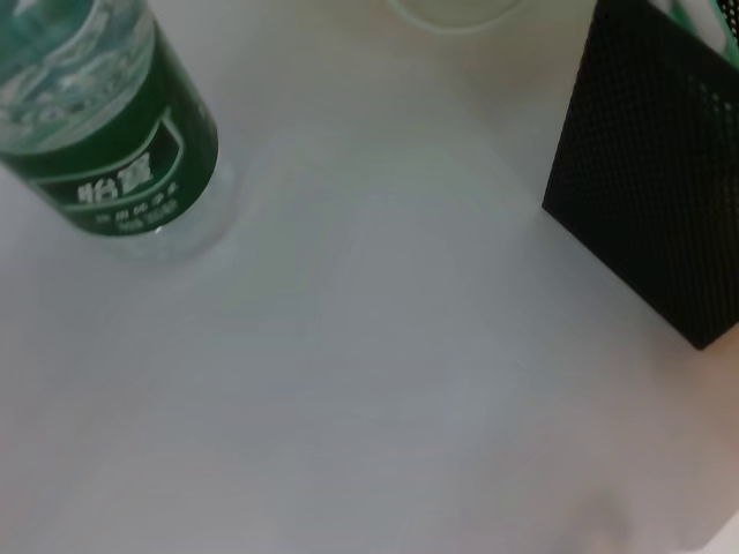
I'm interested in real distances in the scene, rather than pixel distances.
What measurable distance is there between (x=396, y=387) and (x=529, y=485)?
5.0 cm

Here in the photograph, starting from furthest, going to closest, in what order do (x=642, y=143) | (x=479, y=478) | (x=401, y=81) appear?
(x=401, y=81) > (x=479, y=478) > (x=642, y=143)

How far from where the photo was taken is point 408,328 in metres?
0.23

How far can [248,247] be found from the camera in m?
0.25

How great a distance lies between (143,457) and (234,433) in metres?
0.03

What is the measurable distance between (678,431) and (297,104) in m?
0.17

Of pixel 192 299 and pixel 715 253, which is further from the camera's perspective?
pixel 192 299

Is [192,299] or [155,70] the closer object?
[155,70]

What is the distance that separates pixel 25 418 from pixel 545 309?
0.575 feet

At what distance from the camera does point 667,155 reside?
16.8 cm

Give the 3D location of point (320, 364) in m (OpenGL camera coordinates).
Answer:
(-0.019, -0.028, -0.230)

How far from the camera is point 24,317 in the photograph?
0.808ft

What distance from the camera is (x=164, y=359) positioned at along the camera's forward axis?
23.6 cm

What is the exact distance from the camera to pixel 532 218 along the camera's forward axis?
241mm

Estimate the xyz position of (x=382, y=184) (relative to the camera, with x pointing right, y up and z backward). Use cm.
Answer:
(0.2, 3.4, -25.2)

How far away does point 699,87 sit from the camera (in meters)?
0.15

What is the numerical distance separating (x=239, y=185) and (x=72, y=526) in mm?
126

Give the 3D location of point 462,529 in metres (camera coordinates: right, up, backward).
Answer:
(0.025, -0.075, -0.209)

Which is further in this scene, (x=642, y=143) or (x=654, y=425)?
(x=654, y=425)

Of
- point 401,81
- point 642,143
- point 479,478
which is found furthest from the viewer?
point 401,81

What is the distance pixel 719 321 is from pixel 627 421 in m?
0.04

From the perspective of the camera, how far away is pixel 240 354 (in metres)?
0.23

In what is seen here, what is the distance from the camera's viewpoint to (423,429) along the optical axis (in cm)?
22.0
